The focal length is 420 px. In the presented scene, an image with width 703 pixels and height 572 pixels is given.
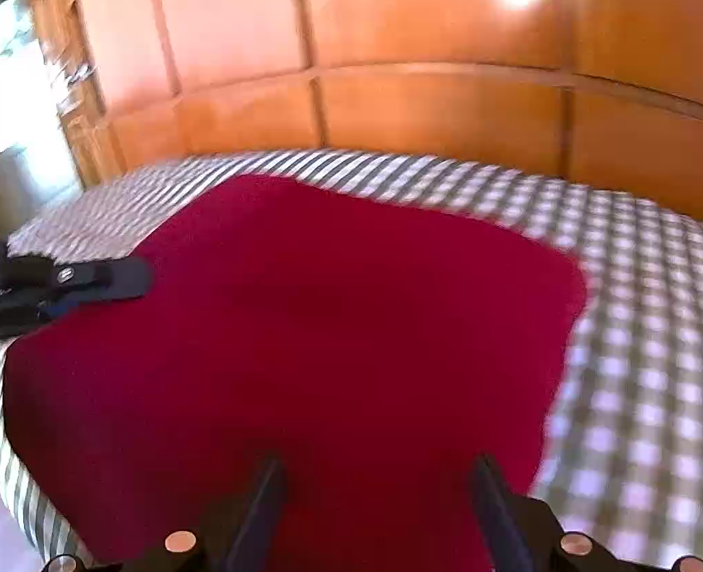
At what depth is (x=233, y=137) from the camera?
0.85 meters

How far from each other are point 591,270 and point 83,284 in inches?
14.00

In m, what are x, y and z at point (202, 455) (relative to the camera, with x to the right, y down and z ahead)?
(-0.051, 0.055, 0.127)

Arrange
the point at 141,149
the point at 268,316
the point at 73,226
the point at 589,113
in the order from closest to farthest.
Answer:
1. the point at 268,316
2. the point at 589,113
3. the point at 73,226
4. the point at 141,149

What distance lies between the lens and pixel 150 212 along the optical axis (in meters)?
0.58

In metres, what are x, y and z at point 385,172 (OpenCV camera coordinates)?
(0.042, -0.148, 0.534)

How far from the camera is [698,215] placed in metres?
0.41

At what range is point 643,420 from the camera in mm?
190

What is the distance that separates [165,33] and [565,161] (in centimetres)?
87.2

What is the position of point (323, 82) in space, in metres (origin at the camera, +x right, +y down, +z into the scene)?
(-0.051, -0.355, 0.667)

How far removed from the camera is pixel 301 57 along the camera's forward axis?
660 millimetres

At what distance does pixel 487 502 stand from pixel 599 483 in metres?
0.13

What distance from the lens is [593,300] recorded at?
0.28 m

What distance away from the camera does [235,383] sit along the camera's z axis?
0.15 metres

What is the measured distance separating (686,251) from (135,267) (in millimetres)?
454

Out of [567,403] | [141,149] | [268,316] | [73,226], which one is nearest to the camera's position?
[268,316]

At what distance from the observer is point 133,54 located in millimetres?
861

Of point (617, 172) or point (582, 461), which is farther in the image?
point (617, 172)

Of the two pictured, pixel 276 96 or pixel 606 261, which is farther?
pixel 276 96

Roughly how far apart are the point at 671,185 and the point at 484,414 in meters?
0.49

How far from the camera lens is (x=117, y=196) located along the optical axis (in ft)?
2.34

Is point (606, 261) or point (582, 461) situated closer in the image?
point (582, 461)

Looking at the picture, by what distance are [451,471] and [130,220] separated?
0.60 m
